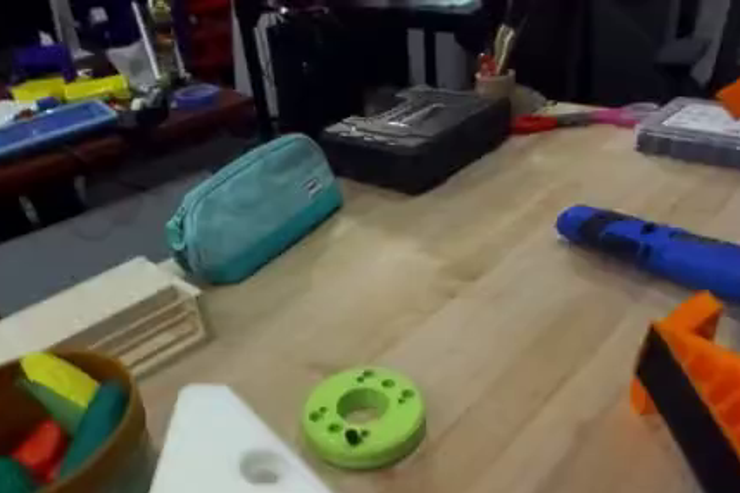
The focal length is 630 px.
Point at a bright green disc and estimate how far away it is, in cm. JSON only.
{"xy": [363, 416], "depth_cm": 46.4}
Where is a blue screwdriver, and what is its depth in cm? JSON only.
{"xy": [678, 259], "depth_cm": 53.8}
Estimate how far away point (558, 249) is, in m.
0.632
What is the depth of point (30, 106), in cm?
171.4
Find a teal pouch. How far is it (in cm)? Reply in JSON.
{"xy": [257, 205], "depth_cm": 66.7}
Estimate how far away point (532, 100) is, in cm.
96.8
